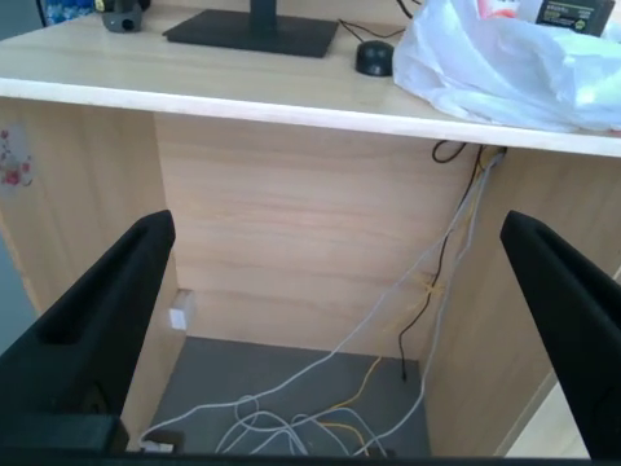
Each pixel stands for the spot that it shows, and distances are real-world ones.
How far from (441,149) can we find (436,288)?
1.256ft

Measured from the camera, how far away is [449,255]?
3.388 ft

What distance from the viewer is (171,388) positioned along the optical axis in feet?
3.82

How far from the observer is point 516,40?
0.35 metres

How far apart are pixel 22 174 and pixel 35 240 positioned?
9.7 centimetres

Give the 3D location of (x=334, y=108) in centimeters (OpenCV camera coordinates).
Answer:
(2.2, -12.1, 41.0)

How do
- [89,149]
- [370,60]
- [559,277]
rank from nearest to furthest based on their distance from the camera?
[559,277], [370,60], [89,149]

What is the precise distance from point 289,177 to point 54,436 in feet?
3.01

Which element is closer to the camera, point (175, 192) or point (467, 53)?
point (467, 53)

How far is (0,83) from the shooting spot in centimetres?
43.4

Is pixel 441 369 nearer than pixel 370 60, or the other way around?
pixel 370 60

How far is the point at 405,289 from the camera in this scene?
1115 mm

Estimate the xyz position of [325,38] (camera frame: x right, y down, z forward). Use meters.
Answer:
(0.021, -0.291, 0.632)

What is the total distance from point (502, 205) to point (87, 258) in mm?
784

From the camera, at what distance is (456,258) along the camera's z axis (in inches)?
40.71

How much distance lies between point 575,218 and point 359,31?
45.4 cm

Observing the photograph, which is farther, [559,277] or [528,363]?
[528,363]

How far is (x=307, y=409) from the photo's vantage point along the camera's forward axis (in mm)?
1144

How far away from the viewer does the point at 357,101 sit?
0.43 m

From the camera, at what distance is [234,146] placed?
3.040ft

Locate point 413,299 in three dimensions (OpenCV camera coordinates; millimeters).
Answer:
(274, 180, 1132)

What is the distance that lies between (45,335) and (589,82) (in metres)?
0.38

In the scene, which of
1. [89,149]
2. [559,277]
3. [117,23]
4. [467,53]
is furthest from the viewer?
[89,149]
